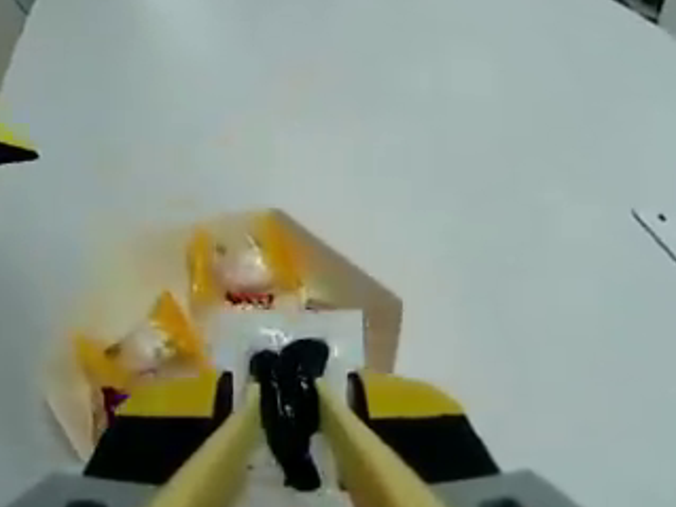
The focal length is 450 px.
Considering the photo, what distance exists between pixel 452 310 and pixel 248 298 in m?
0.136

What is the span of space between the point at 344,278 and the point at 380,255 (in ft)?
0.171

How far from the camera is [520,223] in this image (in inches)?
13.63

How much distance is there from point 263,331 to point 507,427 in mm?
184

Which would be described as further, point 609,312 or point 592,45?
point 592,45

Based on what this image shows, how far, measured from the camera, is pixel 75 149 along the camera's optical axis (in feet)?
1.272

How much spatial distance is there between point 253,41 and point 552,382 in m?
0.515

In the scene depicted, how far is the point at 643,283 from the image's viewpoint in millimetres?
309

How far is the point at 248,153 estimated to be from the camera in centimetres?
39.0

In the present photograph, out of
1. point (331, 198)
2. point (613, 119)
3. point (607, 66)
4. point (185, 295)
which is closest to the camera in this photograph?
point (185, 295)

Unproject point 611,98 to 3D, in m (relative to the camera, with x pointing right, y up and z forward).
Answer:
(0.363, 0.182, 0.478)

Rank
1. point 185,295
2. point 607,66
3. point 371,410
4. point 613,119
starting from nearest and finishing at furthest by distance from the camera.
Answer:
point 371,410, point 185,295, point 613,119, point 607,66

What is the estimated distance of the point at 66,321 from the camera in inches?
10.85

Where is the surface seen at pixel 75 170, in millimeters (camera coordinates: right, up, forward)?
(-250, 72, 369)

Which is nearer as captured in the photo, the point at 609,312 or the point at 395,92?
the point at 609,312

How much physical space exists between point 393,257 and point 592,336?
16.2 cm

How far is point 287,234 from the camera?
0.298m

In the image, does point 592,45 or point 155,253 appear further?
point 592,45

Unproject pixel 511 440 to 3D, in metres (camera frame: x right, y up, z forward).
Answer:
(0.106, -0.116, 0.241)

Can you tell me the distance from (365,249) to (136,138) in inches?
9.97

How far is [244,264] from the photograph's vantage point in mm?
282

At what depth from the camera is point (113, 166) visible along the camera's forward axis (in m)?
0.374

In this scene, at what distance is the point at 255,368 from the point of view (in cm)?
13.2
